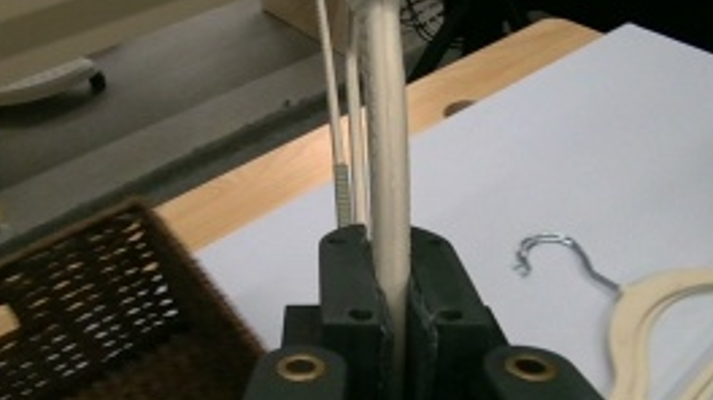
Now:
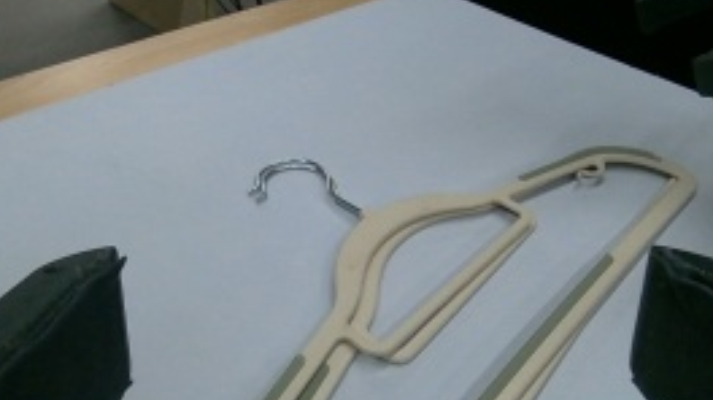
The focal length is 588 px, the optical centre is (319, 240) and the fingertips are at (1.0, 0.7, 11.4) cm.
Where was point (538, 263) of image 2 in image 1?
out of view
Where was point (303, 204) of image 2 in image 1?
[563, 277]
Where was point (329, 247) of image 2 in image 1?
[594, 320]
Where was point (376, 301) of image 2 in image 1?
[647, 374]
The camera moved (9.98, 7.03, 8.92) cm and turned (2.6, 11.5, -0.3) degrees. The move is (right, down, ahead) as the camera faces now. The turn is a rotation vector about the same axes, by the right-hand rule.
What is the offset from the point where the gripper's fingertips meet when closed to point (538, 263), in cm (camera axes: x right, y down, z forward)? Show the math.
In image 1: out of view, so can't triangulate
Depth ≈ 34.0 cm
Right of the camera = (x − centre x) × depth / focal length = (538 − 319) × 34.0 / 588 = 12.7 cm
Down from the camera = (y − centre y) × depth / focal length = (263 − 240) × 34.0 / 588 = 1.3 cm
Offset = (right, down, depth) − fingertips = (12.7, 1.3, 34.0) − (1.0, 0.7, 11.4) = (11.7, 0.6, 22.6) cm
Between the fingers? no
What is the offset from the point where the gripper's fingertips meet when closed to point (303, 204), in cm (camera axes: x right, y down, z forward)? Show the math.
In image 1: (563, 277)
Lens distortion: small
Corrected for the turn = (563, 277) rotated by (-2.6, -11.5, 0.3) degrees = (434, 302)
Disparity in x = 434 − 303 = 131 px
Pixels from centre = 434 − 319 = 115 px
Depth = (focal length × move right − pixels from centre × move ahead) / disparity = (588 × 9.98 − 115 × 8.92) / 131 = (5868.24 − 1025.8) / 131 = 4842.44 / 131 = 37.0 cm
Right of the camera = (x − centre x) × depth / focal length = (303 − 319) × 37.0 / 588 = -1.0 cm
Down from the camera = (y − centre y) × depth / focal length = (204 − 240) × 37.0 / 588 = -2.3 cm
Offset = (right, down, depth) − fingertips = (-1.0, -2.3, 37.0) − (1.0, 0.7, 11.4) = (-2.0, -3.0, 25.6) cm
Between the fingers? no
